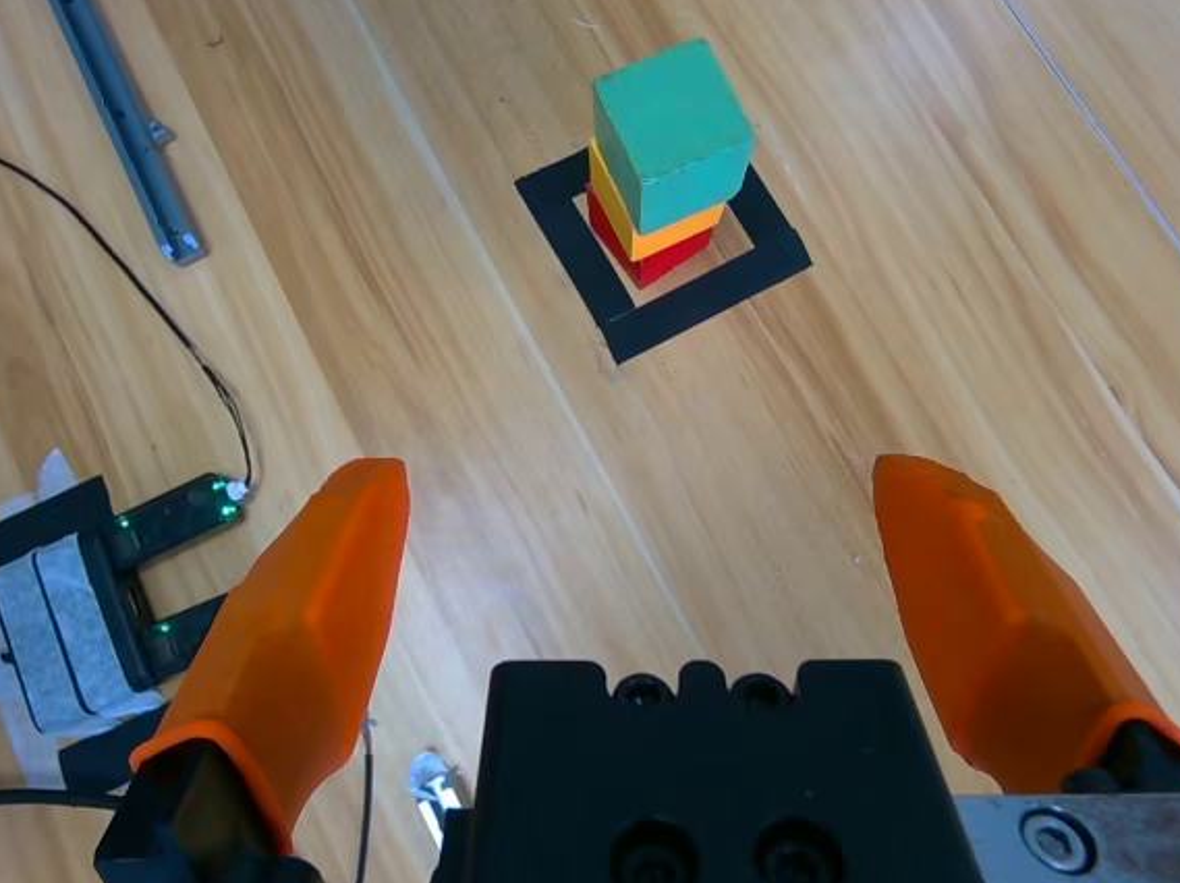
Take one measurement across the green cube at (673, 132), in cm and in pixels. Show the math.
True span ≈ 5.2 cm
Endpoints: (642, 61), (706, 208)
Span in pixels = √((706 − 642)² + (208 − 61)²) = 160 px
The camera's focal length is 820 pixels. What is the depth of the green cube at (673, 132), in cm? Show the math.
Depth = focal length × true span / span in pixels = 820 × 5.2 / 160 = 26.6 cm
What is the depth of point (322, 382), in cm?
36.8
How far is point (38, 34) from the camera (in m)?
0.40
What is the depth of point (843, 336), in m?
0.37
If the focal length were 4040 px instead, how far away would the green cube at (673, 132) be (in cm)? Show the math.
Depth = focal length × true span / span in pixels = 4040 × 5.2 / 160 = 131.3 cm
